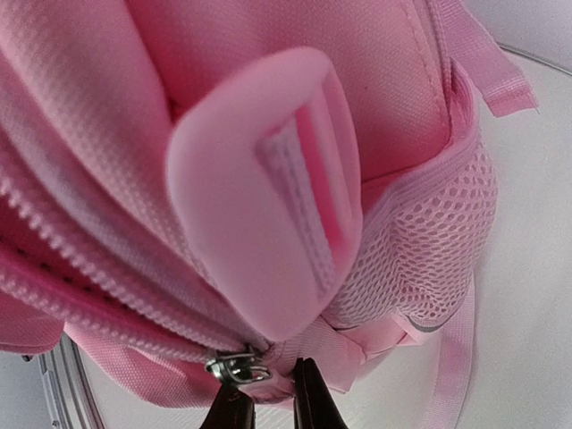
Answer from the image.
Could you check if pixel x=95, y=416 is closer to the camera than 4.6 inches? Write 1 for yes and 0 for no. 0
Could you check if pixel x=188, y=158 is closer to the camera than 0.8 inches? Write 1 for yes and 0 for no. 0
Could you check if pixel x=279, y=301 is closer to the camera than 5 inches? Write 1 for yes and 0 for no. 1
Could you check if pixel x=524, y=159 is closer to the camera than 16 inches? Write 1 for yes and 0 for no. 1
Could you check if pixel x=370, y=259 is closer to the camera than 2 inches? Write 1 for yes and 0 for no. 0
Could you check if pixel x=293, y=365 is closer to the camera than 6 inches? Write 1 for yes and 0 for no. 1
